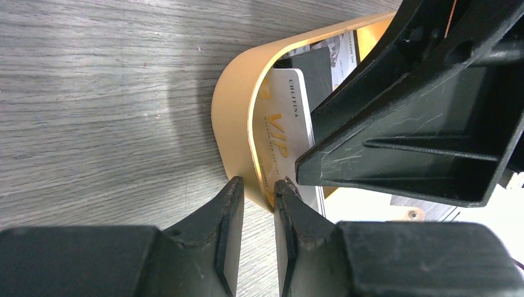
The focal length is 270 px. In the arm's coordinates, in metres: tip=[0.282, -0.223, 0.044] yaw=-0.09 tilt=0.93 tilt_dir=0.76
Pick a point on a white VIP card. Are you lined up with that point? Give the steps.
White VIP card: pixel (287, 136)
Where the gripper would land if it went straight down: (227, 170)
Error right in the image ≈ 0.012 m
Error up in the image ≈ 0.026 m
Image right, in the arm's axes = (cos(yaw), sin(yaw)) = (cos(-0.09), sin(-0.09)) = (0.996, -0.090)
Image up, in the arm's axes = (-sin(yaw), cos(yaw)) = (0.090, 0.996)
Move = error right · image right + error up · image up = 0.012 · (0.996, -0.090) + 0.026 · (0.090, 0.996) = (0.014, 0.025) m
Target = tip + move = (0.282, -0.223) + (0.014, 0.025) = (0.296, -0.198) m
Distance to move = √(0.014² + 0.025²) = 0.029 m
Lined up (within 0.02 m)? 0.029 ≥ 0.02, so no
